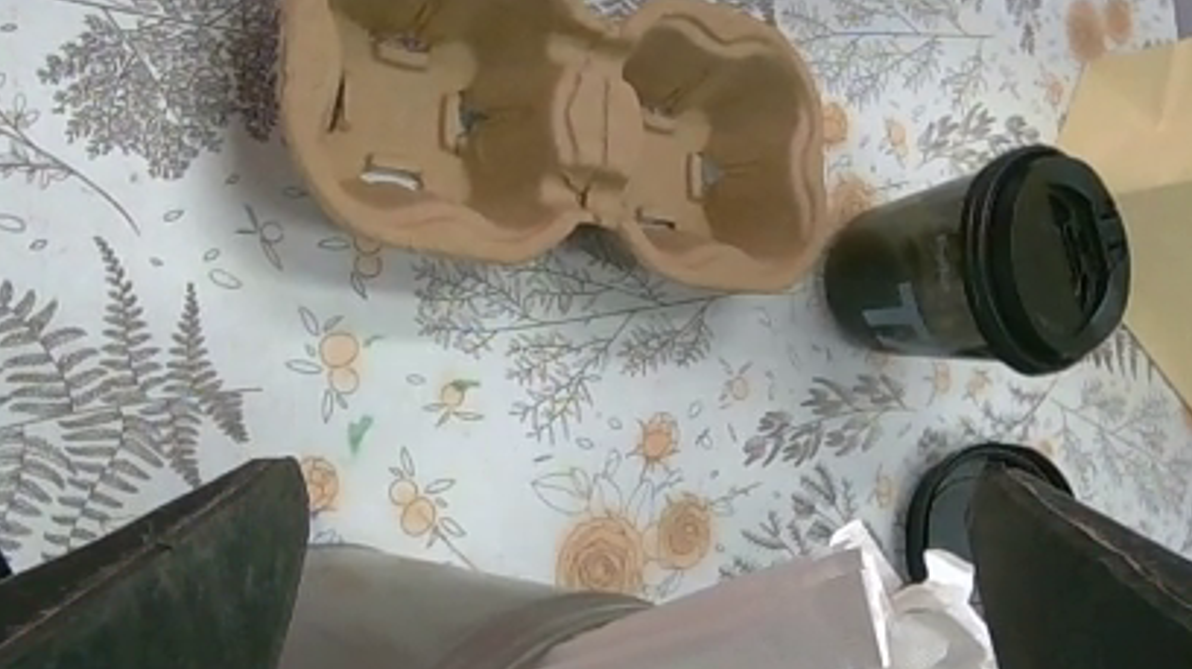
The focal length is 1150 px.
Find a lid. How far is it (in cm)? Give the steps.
Location: (1044, 232)
Edge pixels: (1047, 147), (1047, 372)
Span in the image = 372 - 147 = 225 px
Actual span ≈ 8.6 cm
Depth = focal length * actual span / span in the image = 1150 * 8.6 / 225 = 44.0 cm
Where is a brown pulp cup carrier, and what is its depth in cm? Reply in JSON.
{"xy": [468, 115], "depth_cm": 39.6}
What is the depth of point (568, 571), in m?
0.414
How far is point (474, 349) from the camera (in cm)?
39.5
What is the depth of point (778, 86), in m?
0.441
